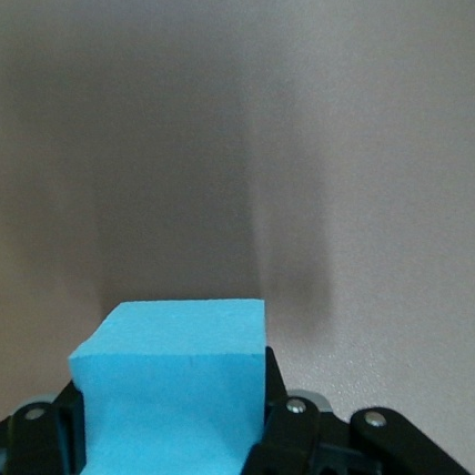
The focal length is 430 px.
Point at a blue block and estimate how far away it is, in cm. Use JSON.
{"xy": [170, 372], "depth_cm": 11.4}
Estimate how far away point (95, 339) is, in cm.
12.7
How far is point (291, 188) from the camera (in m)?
0.18
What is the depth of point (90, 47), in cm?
19.8
